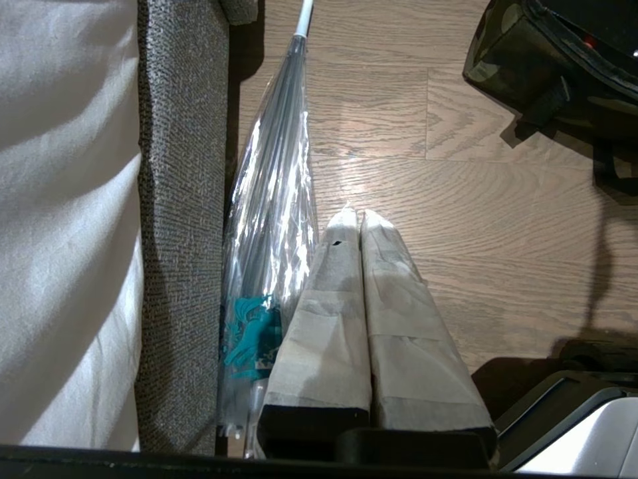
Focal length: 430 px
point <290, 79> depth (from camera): 59.3 cm
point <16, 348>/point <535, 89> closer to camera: Point <16, 348>
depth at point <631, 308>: 59.3 cm
